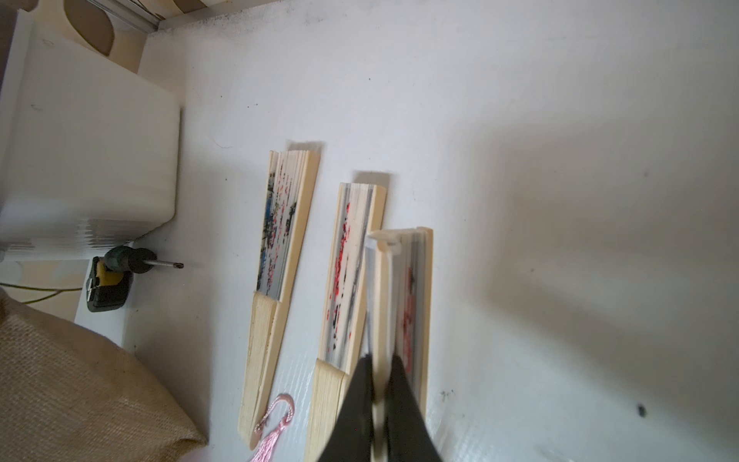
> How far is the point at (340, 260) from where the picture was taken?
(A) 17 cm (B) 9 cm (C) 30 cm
A
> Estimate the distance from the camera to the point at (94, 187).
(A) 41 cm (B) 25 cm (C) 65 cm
B
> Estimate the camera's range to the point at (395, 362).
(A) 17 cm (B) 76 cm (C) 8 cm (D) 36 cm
C
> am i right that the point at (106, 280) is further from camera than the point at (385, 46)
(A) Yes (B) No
A
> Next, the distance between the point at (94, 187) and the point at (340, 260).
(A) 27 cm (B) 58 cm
A
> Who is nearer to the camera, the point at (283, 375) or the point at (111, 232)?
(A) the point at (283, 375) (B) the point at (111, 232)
A
